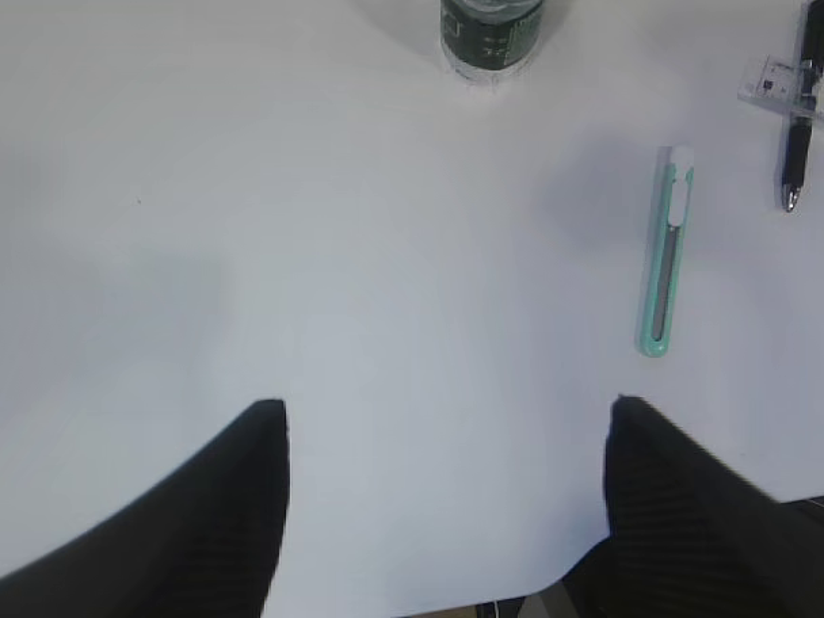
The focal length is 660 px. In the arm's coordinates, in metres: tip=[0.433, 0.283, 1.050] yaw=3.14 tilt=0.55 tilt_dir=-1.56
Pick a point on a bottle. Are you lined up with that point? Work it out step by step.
Bottle: at (492, 4)
Where the gripper would land: (443, 410)
Error right in the picture ≈ 0.024 m
Error up in the picture ≈ 0.202 m
Picture right, in the arm's axes = (cos(yaw), sin(yaw)) = (cos(3.14), sin(3.14)) = (-1.000, 0.002)
Picture up, in the arm's axes = (-sin(yaw), cos(yaw)) = (-0.002, -1.000)
Move = error right · picture right + error up · picture up = 0.024 · (-1.000, 0.002) + 0.202 · (-0.002, -1.000) = (-0.024, -0.202) m
Goal = tip + move = (0.433, 0.283) + (-0.024, -0.202) = (0.409, 0.081) m
Length of the move = √((-0.024)² + (-0.202)²) = 0.203 m
Lined up (within 0.02 m)? 0.203 ≥ 0.02, so no
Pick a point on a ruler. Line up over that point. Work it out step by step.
Ruler: at (769, 86)
Where the gripper would land: (443, 410)
Error right in the picture ≈ 0.204 m
Error up in the picture ≈ 0.202 m
Picture right, in the arm's axes = (cos(yaw), sin(yaw)) = (cos(3.14), sin(3.14)) = (-1.000, 0.002)
Picture up, in the arm's axes = (-sin(yaw), cos(yaw)) = (-0.002, -1.000)
Move = error right · picture right + error up · picture up = 0.204 · (-1.000, 0.002) + 0.202 · (-0.002, -1.000) = (-0.204, -0.202) m
Goal = tip + move = (0.433, 0.283) + (-0.204, -0.202) = (0.229, 0.081) m
Length of the move = √((-0.204)² + (-0.202)²) = 0.287 m
Lined up before the move (within 0.02 m)? 0.287 ≥ 0.02, so no
